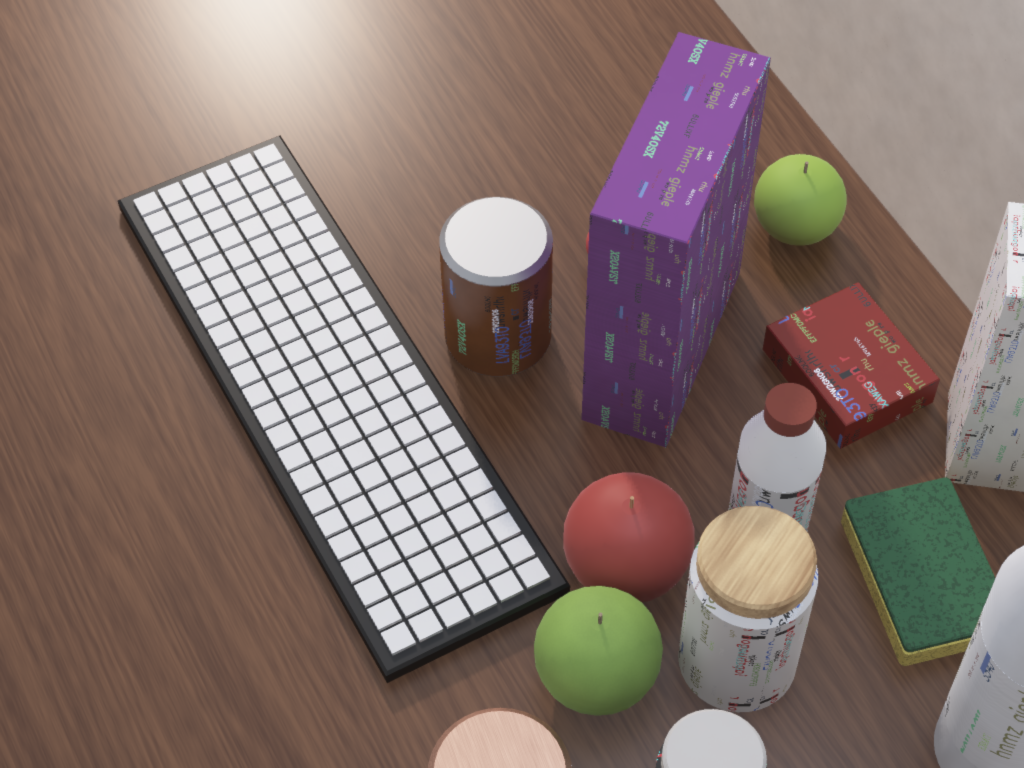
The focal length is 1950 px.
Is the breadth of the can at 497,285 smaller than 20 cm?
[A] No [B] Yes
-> B
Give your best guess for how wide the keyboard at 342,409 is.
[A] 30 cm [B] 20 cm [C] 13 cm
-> C
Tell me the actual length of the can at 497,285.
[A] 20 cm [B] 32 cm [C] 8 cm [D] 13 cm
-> D
